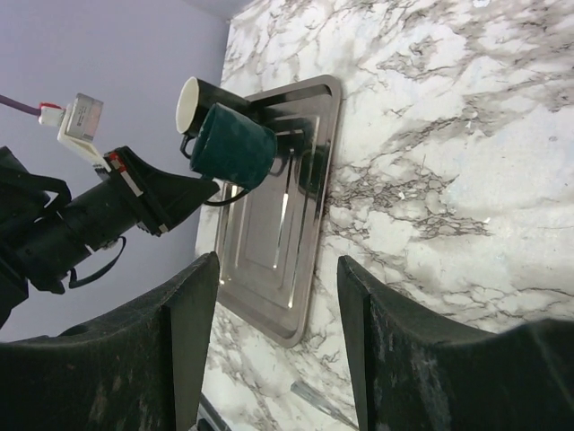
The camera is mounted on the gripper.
**Question:** The gripper should line up with the metal tray at (x=267, y=233); which way should it move sideways?
Options: right | left
**Answer:** left

**Question:** If the gripper moves 9.4 cm forward, will its fingertips undershoot the dark green mug?
Options: Yes | No
**Answer:** Yes

**Question:** The gripper won't move. Which way, right or left in this image, does the dark green mug have to travel to get in line with it?
Options: left | right
**Answer:** right

**Question:** To head to the dark green mug, should the metal tray at (x=267, y=233) move down or up in the image?
Options: down | up
**Answer:** up

